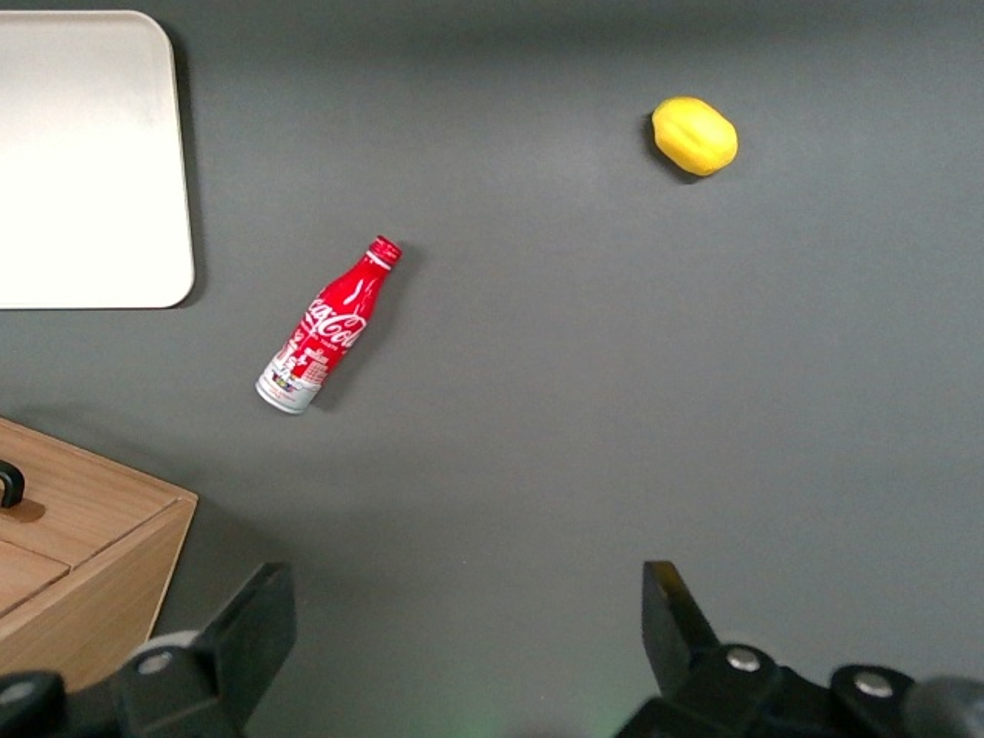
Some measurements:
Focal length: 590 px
1. distance from camera to the bottle? Give it in cm. A rough figure will do.
53
2. how long the bottle is? Give it in cm. A rough figure will do.
18
3. Determine whether the bottle is narrower than 3 centimeters. Answer yes or no.
No
